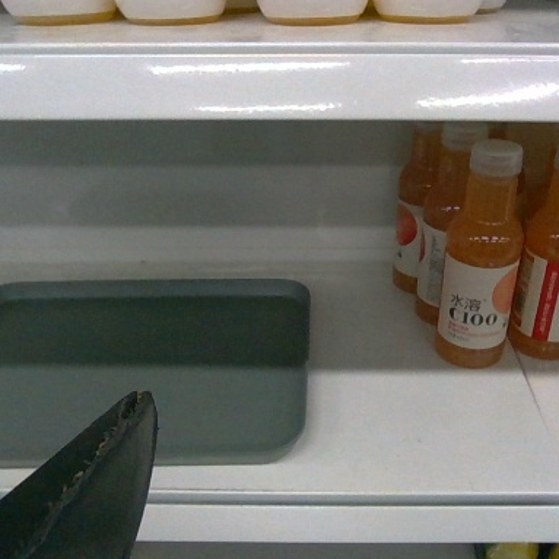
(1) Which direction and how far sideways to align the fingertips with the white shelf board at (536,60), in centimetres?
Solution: Right 7.4 cm
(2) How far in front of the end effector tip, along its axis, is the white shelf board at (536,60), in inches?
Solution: ~7.3 in
